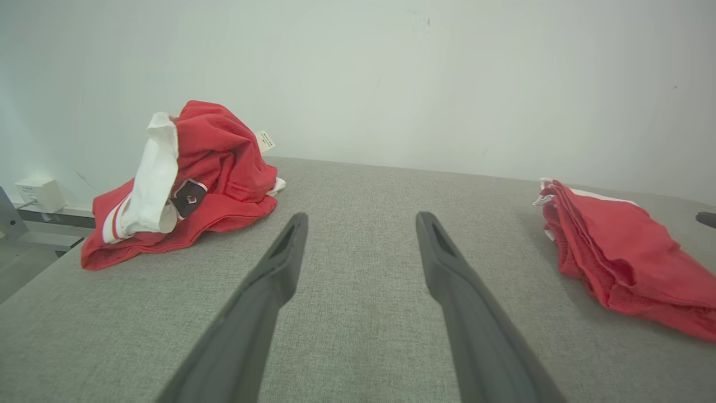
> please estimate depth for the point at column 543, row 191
The depth is 11.7 in.
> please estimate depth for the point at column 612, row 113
The depth is 22.2 in.
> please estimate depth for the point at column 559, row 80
The depth is 21.2 in.
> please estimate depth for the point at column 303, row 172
The depth is 16.6 in.
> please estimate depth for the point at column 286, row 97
The depth is 22.7 in.
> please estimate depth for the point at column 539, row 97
The depth is 21.9 in.
